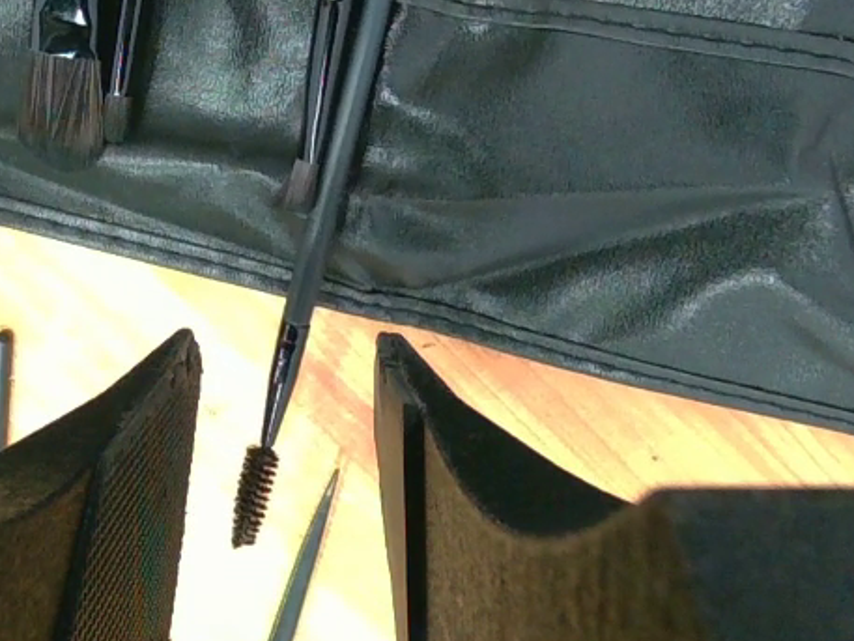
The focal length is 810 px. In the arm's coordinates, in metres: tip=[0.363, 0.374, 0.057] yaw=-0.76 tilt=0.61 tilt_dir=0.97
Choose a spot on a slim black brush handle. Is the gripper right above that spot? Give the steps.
Slim black brush handle: at (354, 101)
Spot straight below the gripper: (310, 297)
Gap right in the image ~ 0.010 m
Gap up in the image ~ 0.044 m
Image right, in the arm's axes = (cos(yaw), sin(yaw)) = (cos(-0.76), sin(-0.76)) = (0.725, -0.689)
Image up, in the arm's axes = (-sin(yaw), cos(yaw)) = (0.689, 0.725)
Move = gap right * image right + gap up * image up = 0.010 * (0.725, -0.689) + 0.044 * (0.689, 0.725) = (0.038, 0.025) m
Target = tip + move = (0.363, 0.374) + (0.038, 0.025) = (0.401, 0.399) m
Distance to move = sqrt(0.038**2 + 0.025**2) = 0.045 m
Lined up (within 0.02 m)? 0.045 >= 0.02, so no
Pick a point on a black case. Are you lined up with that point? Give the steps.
Black case: at (739, 185)
Spot straight below the gripper: (310, 297)
Gap right in the image ~ 0.087 m
Gap up in the image ~ 0.027 m
Image right, in the arm's axes = (cos(yaw), sin(yaw)) = (cos(-0.76), sin(-0.76)) = (0.725, -0.689)
Image up, in the arm's axes = (-sin(yaw), cos(yaw)) = (0.689, 0.725)
Move = gap right * image right + gap up * image up = 0.087 * (0.725, -0.689) + 0.027 * (0.689, 0.725) = (0.082, -0.040) m
Target = tip + move = (0.363, 0.374) + (0.082, -0.040) = (0.445, 0.334) m
Distance to move = sqrt(0.082**2 + (-0.040)**2) = 0.091 m
Lined up (within 0.02 m)? 0.091 >= 0.02, so no
